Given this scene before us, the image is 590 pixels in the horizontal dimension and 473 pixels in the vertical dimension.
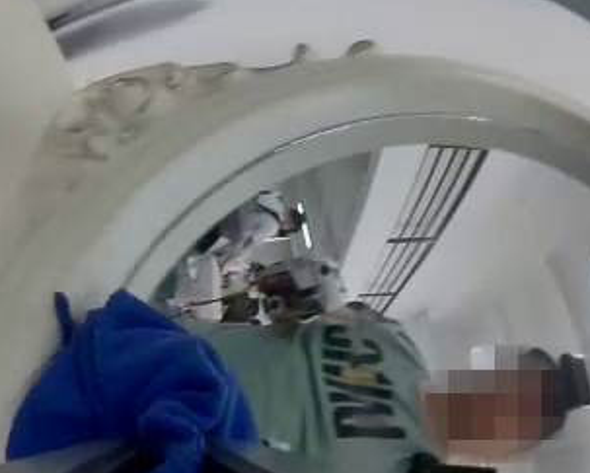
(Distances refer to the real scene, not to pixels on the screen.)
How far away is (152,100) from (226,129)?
0.088m

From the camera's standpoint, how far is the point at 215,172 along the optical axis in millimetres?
194

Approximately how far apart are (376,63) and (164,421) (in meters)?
0.290

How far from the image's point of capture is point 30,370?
8.8cm

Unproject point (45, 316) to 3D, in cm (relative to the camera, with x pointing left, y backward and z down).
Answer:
(11.8, -10.4, 3.6)

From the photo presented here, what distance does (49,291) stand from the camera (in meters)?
0.110

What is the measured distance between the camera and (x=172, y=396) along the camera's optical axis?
3.35 inches

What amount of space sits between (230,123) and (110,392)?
17.2 centimetres

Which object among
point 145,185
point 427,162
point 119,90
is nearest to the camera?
point 145,185

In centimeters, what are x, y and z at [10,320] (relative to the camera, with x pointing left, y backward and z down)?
(13.6, -9.5, 3.8)

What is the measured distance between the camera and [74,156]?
0.623 feet

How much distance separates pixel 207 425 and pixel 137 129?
214 millimetres

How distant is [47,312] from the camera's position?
0.105 m

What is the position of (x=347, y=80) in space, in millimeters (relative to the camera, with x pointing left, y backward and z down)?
(-45, -234, -118)

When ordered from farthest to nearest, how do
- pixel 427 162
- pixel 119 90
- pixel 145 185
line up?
pixel 427 162
pixel 119 90
pixel 145 185

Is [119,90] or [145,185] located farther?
[119,90]

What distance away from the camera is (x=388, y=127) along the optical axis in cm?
26.6

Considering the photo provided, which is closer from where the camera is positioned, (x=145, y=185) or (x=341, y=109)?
(x=145, y=185)

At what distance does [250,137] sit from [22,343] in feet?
0.621

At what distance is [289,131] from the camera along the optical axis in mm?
224

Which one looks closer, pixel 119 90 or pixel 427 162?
pixel 119 90

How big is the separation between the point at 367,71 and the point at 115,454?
286 millimetres

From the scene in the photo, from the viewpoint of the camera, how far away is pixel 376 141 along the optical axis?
0.270 m
